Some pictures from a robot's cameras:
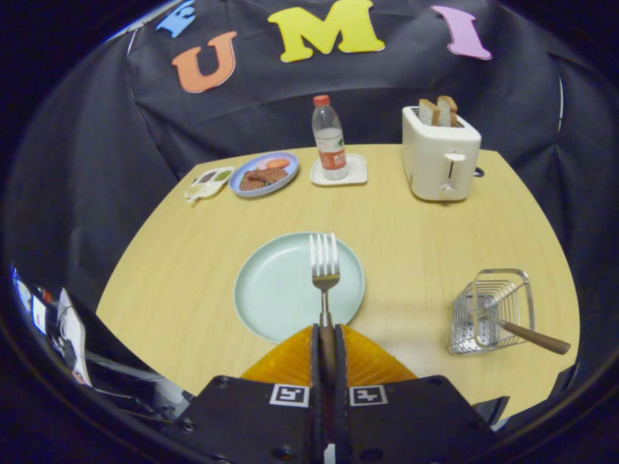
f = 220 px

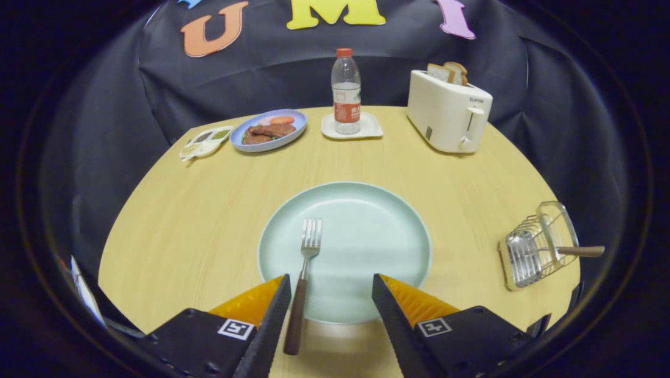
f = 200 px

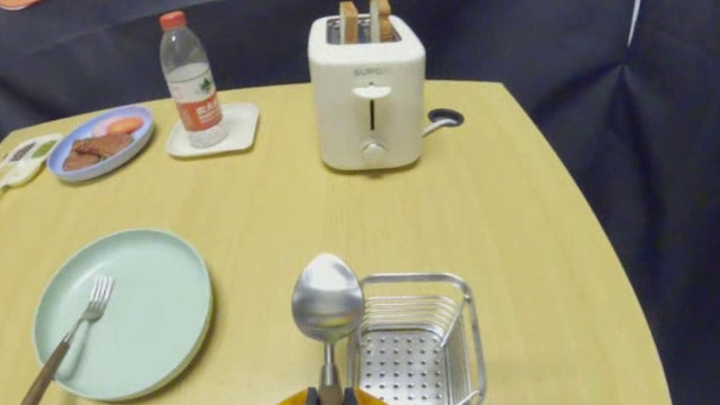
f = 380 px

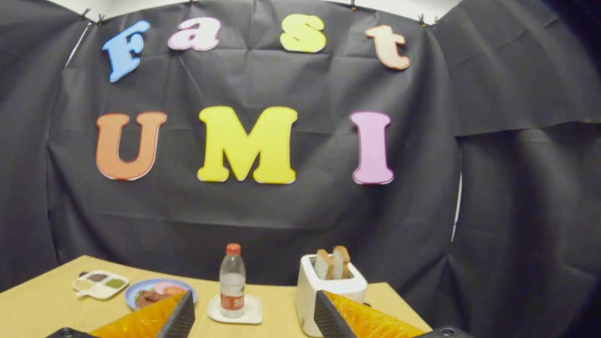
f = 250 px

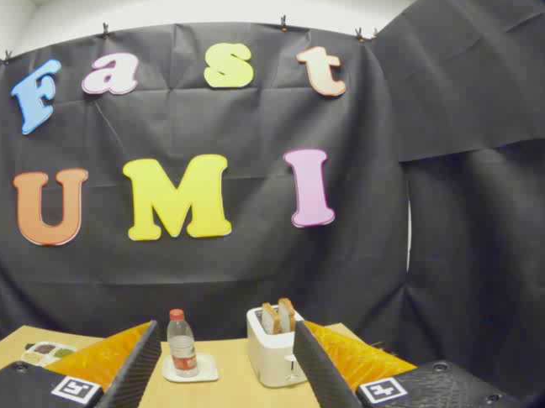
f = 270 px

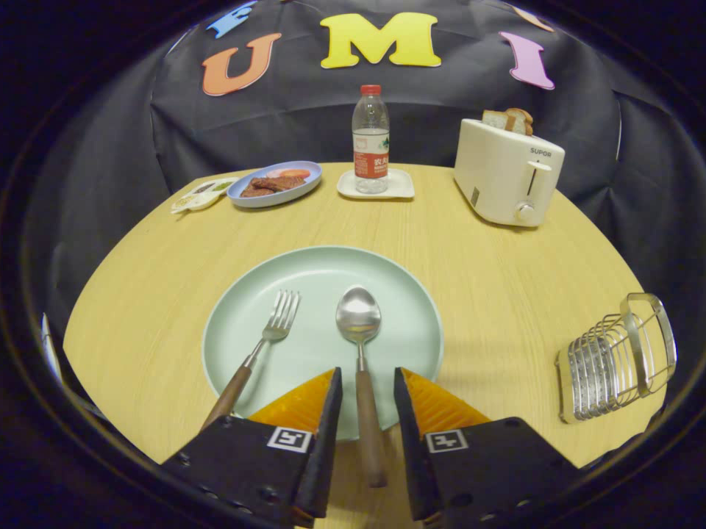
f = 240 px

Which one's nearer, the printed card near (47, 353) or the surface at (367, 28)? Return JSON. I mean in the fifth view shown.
{"estimate": "printed card near (47, 353)"}
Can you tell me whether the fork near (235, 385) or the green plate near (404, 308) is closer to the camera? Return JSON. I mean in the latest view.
{"estimate": "fork"}
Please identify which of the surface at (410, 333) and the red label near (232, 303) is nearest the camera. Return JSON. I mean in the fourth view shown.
{"estimate": "surface at (410, 333)"}
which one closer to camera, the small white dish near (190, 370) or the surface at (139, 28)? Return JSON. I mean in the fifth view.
{"estimate": "small white dish near (190, 370)"}
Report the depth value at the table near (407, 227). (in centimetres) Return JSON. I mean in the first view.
{"estimate_cm": 37.1}
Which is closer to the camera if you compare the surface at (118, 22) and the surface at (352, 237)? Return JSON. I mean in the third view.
{"estimate": "surface at (352, 237)"}
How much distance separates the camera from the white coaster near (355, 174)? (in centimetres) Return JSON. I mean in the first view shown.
{"estimate_cm": 52.1}
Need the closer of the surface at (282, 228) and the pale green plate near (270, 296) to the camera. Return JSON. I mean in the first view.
{"estimate": "pale green plate near (270, 296)"}
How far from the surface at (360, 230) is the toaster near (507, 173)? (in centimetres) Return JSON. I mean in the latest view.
{"estimate_cm": 23.1}
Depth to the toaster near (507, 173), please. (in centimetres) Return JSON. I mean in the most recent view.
{"estimate_cm": 24.9}
